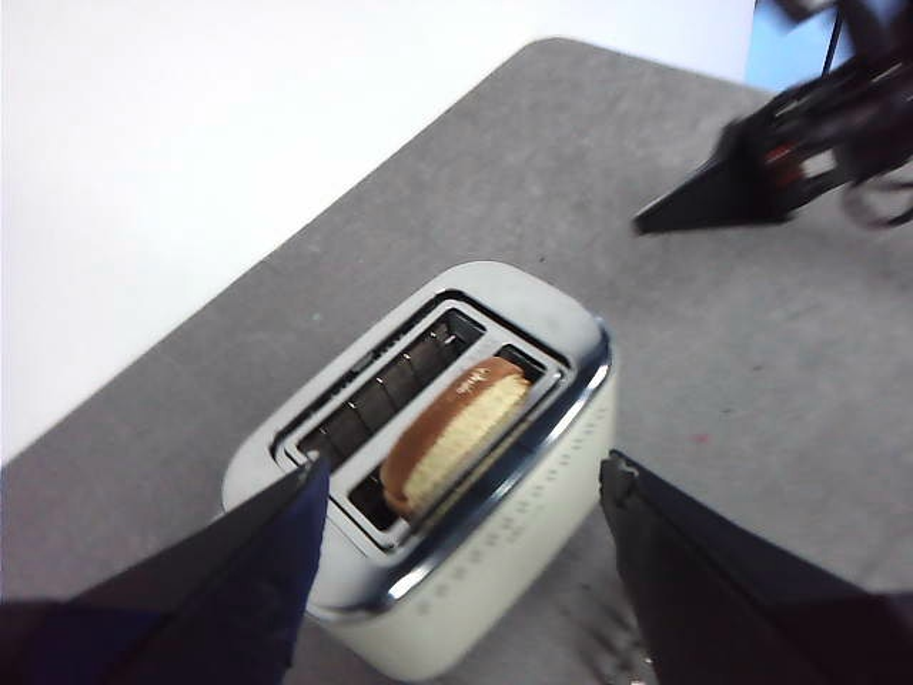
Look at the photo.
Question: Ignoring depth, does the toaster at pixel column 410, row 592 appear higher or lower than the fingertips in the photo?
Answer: In the photo, the toaster at pixel column 410, row 592 appears lower than the fingertips.

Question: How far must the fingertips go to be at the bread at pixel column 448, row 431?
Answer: approx 20.9 centimetres

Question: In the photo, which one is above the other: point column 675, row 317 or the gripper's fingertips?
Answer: In the photo, point column 675, row 317 is above the gripper's fingertips.

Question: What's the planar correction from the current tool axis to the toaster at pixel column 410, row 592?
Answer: You'd move 3.1 centimetres left and 17.5 centimetres down.

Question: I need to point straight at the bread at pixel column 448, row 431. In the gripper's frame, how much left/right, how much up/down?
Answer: Move 1.0 centimetres left and 9.1 centimetres down.

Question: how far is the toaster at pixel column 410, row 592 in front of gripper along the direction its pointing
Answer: Estimated 16.4 centimetres.

